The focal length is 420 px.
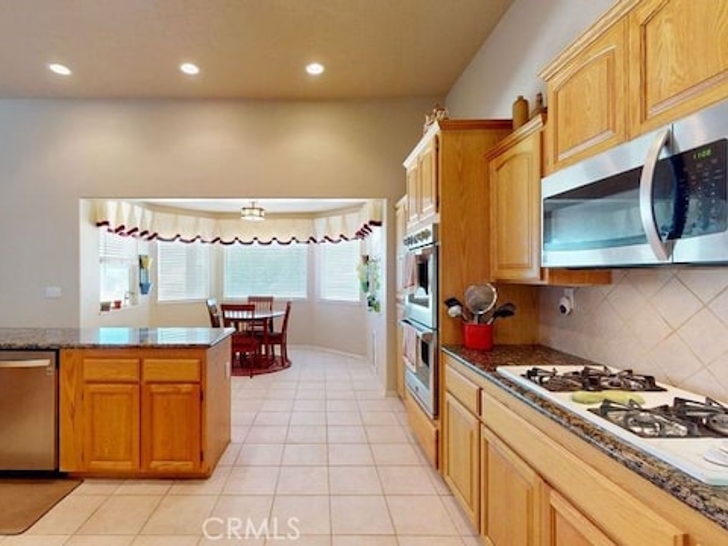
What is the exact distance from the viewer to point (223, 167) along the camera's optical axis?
439 cm

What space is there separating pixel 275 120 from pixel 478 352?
3.30 meters

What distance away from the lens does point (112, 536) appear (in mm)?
2052

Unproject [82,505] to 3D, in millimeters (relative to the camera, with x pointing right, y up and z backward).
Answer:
(-1643, -1359, -2300)

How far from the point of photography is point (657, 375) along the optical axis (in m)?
1.85

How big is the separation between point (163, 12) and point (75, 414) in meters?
2.85

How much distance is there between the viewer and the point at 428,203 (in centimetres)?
285

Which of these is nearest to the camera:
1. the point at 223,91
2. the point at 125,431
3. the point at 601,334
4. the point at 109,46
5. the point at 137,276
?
the point at 601,334

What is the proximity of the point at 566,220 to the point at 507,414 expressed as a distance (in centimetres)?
82

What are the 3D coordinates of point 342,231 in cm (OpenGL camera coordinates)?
(-38, 66, -672)

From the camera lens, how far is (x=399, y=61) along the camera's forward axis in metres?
3.82

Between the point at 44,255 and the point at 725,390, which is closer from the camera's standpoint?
the point at 725,390

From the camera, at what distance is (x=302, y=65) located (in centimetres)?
378

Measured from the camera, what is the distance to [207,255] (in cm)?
728

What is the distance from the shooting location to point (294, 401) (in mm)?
4381

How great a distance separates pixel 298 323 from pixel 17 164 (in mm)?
4645

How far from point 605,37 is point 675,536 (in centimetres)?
158

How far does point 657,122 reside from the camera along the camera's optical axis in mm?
1407

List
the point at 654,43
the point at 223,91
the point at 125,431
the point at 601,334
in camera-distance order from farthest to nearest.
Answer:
the point at 223,91 → the point at 125,431 → the point at 601,334 → the point at 654,43

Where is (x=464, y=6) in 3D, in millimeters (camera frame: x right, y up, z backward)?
(689, 1872, -3083)

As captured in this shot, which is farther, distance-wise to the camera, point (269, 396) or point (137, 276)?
point (137, 276)

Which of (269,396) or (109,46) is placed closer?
(109,46)

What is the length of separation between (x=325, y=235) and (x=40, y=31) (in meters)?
4.56
